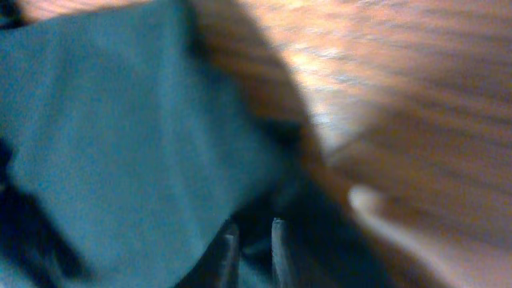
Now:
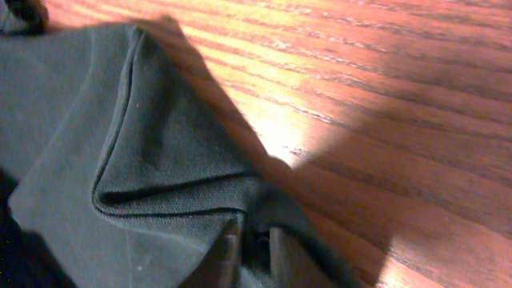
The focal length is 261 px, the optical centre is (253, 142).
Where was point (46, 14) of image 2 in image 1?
[19, 10]
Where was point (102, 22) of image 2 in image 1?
[57, 15]
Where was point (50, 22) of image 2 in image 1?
[23, 17]
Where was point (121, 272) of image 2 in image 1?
[88, 223]
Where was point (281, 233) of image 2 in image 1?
on the gripper
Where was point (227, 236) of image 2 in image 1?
on the gripper
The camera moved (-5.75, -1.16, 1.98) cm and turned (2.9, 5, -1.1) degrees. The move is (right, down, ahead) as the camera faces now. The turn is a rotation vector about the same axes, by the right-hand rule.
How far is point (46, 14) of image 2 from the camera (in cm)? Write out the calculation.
Same point in image 1: (19, 10)
Lens distortion: small
With the camera's turn undone = (19, 10) rotated by (-2.9, -5, 1.1) degrees = (-16, 11)
Shift in x = -16 - 46 = -62 px
Pixels from centre = -16 - 253 = -269 px
Depth = (focal length * move right - pixels from centre * move ahead) / shift = (261 * (-5.75) - (-269) * 1.98) / (-62) = (-1500.75 - (-532.62)) / (-62) = -968.13 / (-62) = 15.6 cm
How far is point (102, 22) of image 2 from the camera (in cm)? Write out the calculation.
Same point in image 1: (57, 15)
Lens distortion: small
With the camera's turn undone = (57, 15) rotated by (-2.9, -5, 1.1) degrees = (27, 18)
Shift in x = 27 - 102 = -75 px
Pixels from centre = 27 - 253 = -226 px
Depth = (focal length * move right - pixels from centre * move ahead) / shift = (261 * (-5.75) - (-226) * 1.98) / (-75) = (-1500.75 - (-447.48)) / (-75) = -1053.27 / (-75) = 14.0 cm
